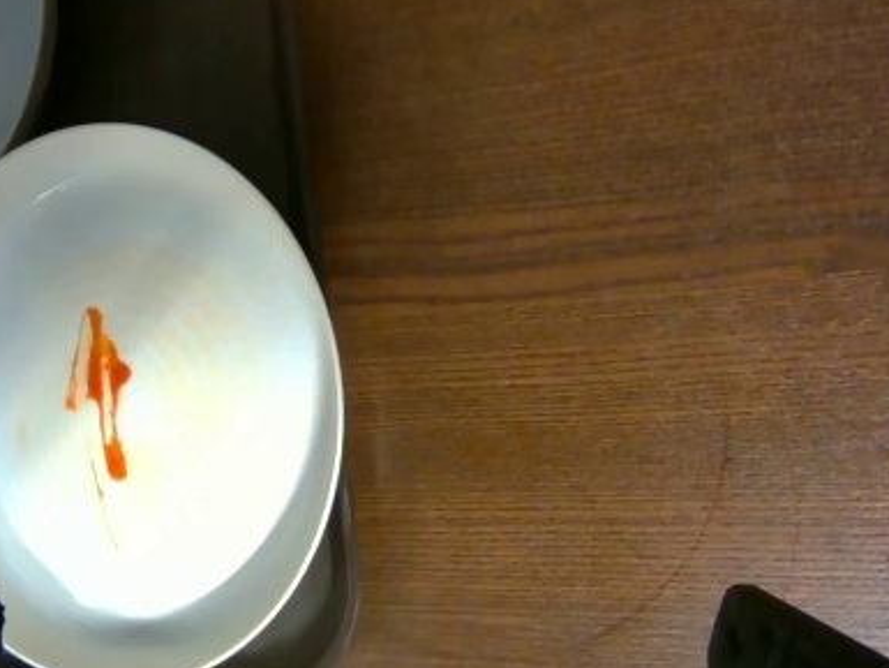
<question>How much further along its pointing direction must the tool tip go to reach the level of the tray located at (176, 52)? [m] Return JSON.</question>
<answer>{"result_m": 0.221}</answer>
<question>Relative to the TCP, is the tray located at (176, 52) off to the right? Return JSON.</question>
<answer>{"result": false}</answer>
